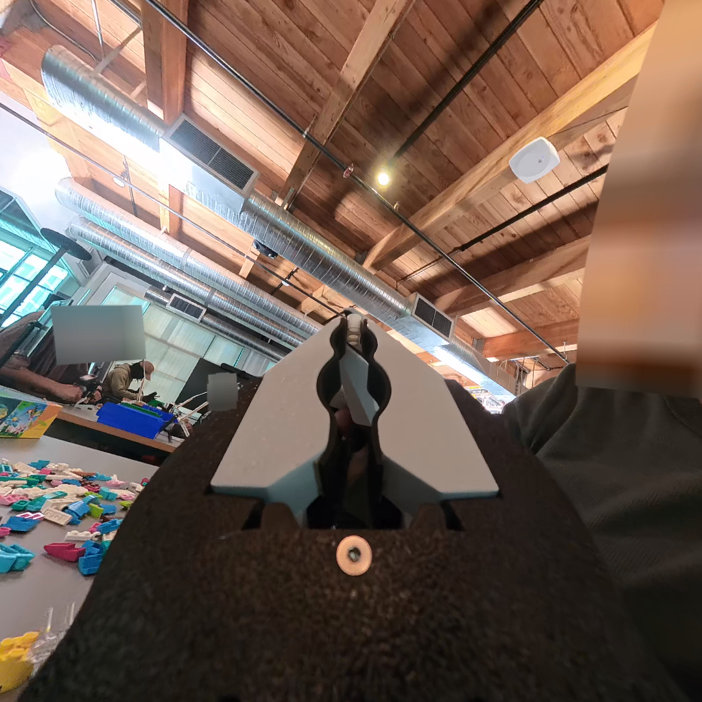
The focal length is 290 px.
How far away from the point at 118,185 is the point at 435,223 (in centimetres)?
463.6

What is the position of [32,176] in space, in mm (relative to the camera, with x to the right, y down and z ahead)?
(-3768, -2069, 3483)

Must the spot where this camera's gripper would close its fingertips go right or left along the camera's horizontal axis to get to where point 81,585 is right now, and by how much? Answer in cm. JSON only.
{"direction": "left", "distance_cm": 17.5}

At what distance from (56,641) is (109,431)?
1671mm

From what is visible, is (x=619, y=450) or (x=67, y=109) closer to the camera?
(x=619, y=450)

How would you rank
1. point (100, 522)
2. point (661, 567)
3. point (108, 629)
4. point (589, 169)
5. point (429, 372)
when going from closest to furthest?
point (108, 629) < point (429, 372) < point (661, 567) < point (100, 522) < point (589, 169)

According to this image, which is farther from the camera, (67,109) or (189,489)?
(67,109)

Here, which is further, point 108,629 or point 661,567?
point 661,567

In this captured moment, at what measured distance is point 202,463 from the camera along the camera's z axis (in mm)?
69

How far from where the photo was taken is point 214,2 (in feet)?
6.891

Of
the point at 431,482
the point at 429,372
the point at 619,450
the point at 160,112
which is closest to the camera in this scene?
the point at 431,482

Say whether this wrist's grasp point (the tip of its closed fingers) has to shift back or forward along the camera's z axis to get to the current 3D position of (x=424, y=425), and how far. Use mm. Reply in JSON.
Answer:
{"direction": "back", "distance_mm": 73}

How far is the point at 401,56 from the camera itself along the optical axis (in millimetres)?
2045

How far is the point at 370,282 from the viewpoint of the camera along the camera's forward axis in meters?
3.264

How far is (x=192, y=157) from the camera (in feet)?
7.585

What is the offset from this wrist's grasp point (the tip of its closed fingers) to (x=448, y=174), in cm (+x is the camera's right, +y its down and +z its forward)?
(88.8, -158.3, 252.1)

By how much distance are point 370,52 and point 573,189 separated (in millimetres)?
1791

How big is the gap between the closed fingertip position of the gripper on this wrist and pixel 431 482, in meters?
0.099

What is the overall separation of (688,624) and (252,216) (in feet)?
10.261

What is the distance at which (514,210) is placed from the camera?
2758mm

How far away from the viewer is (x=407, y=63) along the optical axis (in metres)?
2.065

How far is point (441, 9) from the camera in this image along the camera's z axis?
70.53 inches

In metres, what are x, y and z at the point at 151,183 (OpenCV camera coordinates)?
(-2.750, -2.303, 4.054)

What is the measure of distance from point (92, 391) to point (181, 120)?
214.7 centimetres

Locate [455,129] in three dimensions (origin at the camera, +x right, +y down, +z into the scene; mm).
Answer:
(830, -1757, 2341)

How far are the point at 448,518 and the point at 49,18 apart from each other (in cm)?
465.0

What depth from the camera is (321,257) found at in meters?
3.021
